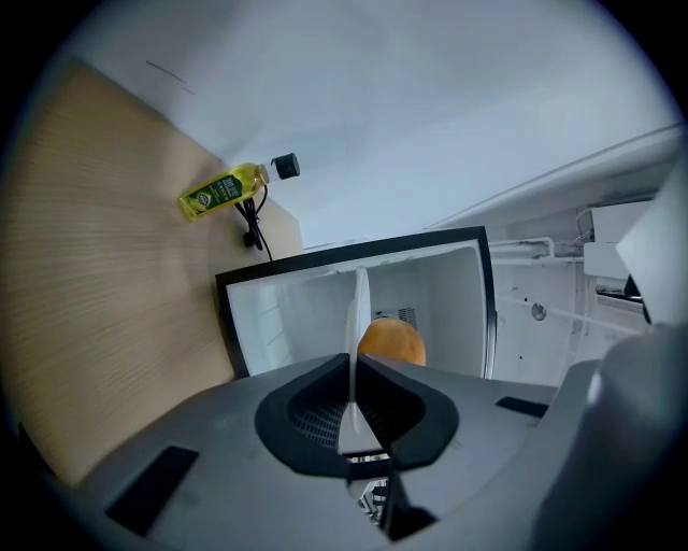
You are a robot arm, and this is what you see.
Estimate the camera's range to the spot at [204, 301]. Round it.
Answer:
21 cm.
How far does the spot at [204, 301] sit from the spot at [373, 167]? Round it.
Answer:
56 cm.
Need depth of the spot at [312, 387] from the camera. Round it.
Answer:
7 cm.
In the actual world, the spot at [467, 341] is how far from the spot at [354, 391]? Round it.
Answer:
29 cm.
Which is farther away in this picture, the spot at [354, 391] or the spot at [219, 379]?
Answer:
The spot at [219, 379].
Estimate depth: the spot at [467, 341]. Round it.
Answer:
26 cm.
